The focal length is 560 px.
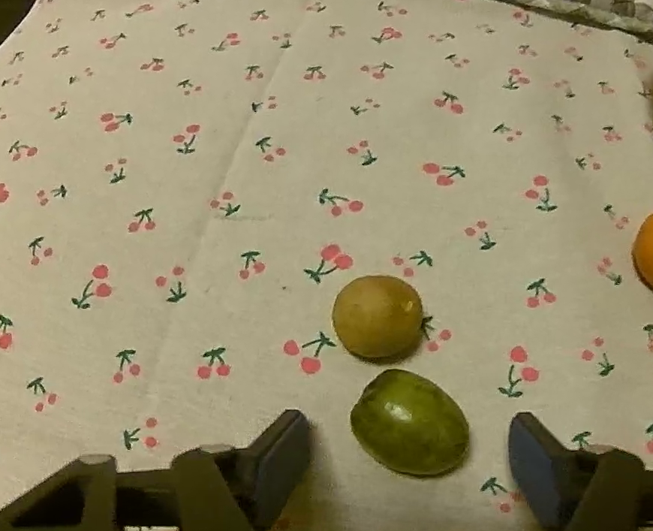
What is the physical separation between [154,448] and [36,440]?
0.042 meters

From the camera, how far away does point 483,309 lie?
0.625ft

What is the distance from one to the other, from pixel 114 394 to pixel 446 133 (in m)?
0.174

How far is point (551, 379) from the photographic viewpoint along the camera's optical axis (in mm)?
174

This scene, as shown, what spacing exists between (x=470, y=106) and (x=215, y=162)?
12.1cm

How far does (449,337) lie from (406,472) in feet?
0.167

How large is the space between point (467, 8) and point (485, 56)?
5.3 centimetres

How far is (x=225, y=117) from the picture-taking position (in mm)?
244

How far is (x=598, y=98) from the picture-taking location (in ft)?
0.872

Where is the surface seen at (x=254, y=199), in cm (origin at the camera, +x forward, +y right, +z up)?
(21.7, -2.8, 2.6)

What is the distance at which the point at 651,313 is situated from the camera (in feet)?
0.618

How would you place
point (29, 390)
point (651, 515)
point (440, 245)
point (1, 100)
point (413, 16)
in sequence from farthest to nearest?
point (413, 16), point (1, 100), point (440, 245), point (29, 390), point (651, 515)

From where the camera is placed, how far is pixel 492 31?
0.970 feet

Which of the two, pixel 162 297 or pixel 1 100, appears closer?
pixel 162 297

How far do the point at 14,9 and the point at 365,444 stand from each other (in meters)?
0.422

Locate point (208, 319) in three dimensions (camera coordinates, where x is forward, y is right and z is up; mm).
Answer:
(186, -40, -18)

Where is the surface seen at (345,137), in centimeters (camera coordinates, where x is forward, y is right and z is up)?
(23.9, 0.7, 5.5)

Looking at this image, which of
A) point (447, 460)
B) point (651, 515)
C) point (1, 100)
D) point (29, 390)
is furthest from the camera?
point (1, 100)

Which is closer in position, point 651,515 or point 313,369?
point 651,515

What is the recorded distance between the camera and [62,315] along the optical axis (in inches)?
7.29

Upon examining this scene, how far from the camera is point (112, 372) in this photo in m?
0.174

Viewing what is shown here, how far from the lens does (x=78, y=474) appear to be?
8.8cm

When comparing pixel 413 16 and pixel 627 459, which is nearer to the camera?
pixel 627 459
